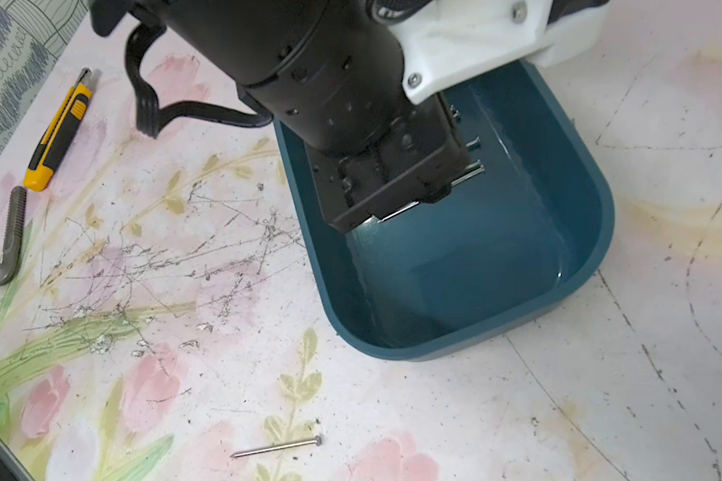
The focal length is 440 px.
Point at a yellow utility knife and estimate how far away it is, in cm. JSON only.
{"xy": [46, 158], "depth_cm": 52.4}
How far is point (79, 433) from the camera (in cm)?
40.0
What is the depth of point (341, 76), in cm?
17.0
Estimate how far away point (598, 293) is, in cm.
27.5
